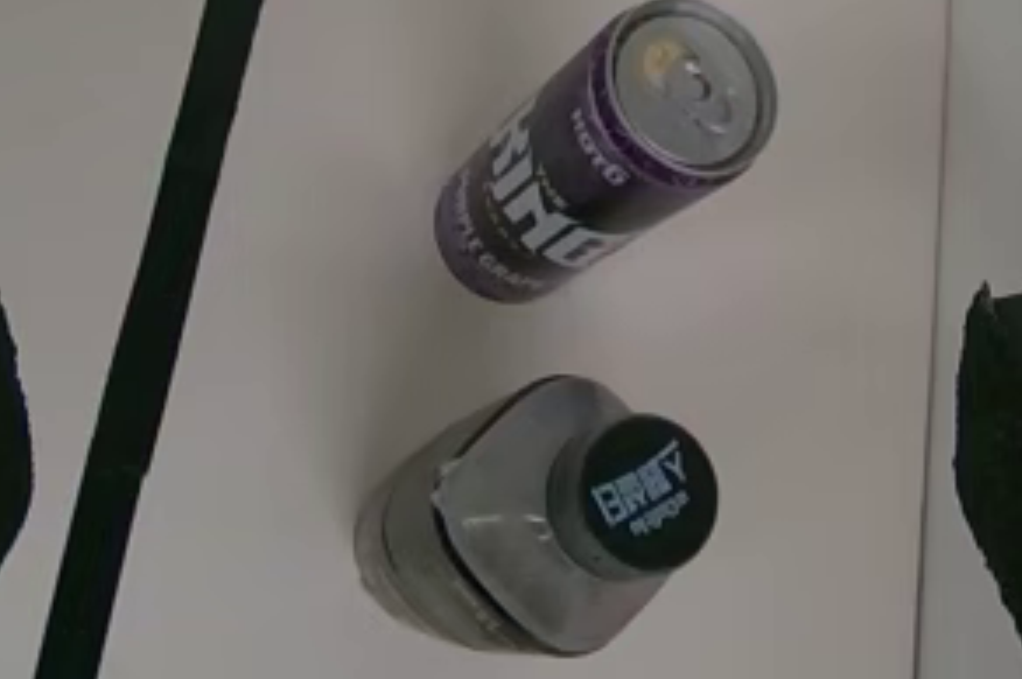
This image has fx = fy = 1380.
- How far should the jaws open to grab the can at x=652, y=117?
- 5.3 centimetres.
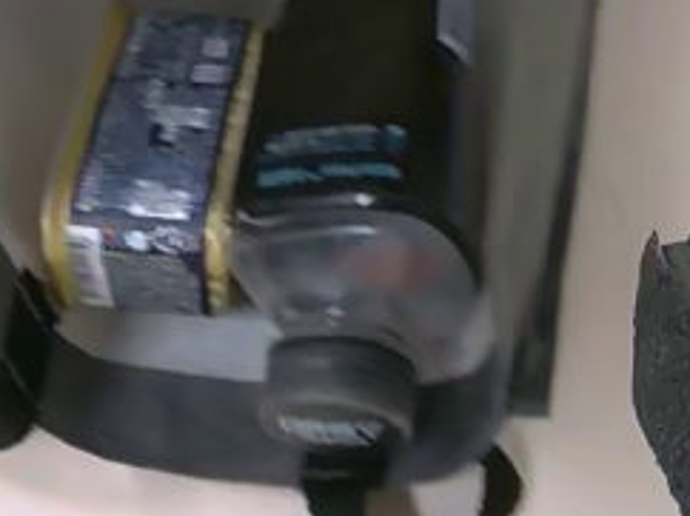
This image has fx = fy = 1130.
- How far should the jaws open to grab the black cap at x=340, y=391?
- 3.8 centimetres.
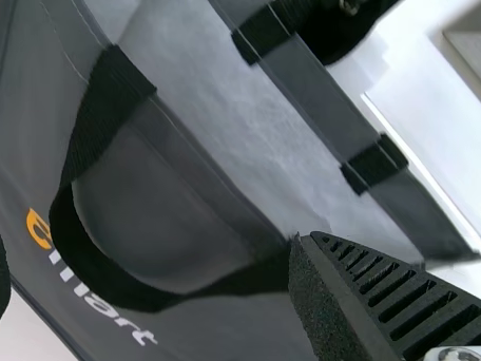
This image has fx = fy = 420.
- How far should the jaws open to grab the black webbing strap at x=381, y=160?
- 2.4 centimetres.
